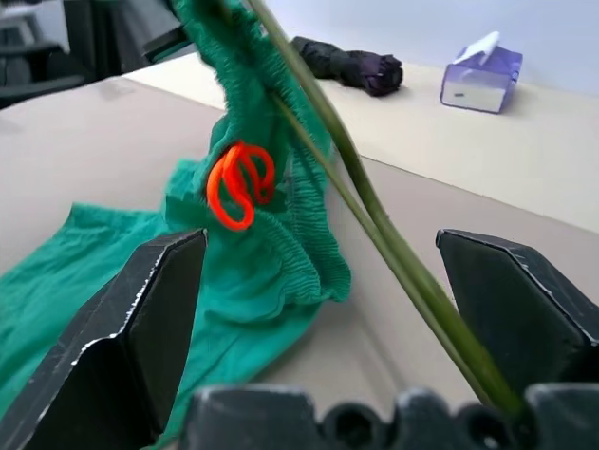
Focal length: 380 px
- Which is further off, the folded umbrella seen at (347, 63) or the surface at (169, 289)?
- The folded umbrella seen at (347, 63)
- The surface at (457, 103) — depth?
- 57.3 cm
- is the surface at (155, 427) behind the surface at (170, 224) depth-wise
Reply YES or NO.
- NO
